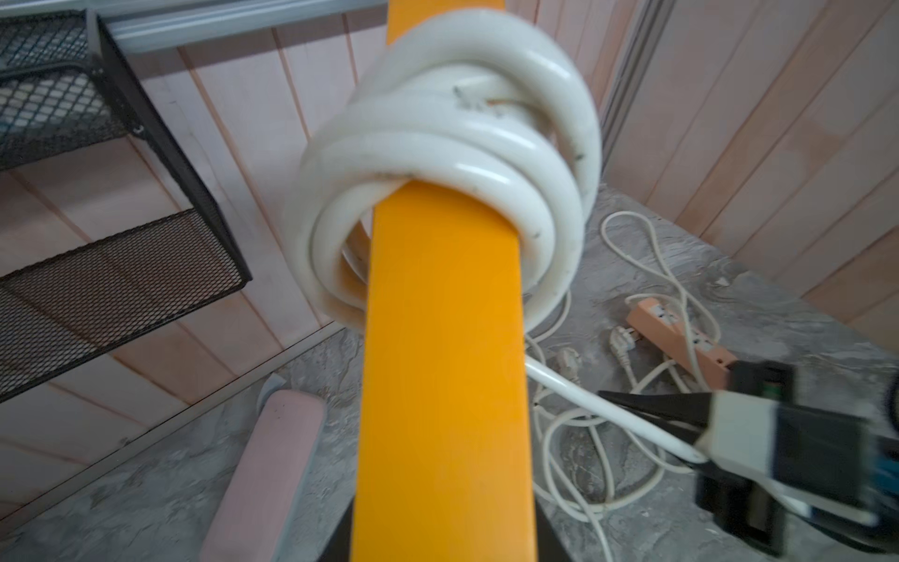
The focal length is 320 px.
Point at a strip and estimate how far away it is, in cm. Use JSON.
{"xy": [443, 341], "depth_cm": 5.9}
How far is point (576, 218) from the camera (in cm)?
6.8
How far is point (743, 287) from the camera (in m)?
0.521
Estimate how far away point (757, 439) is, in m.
0.175
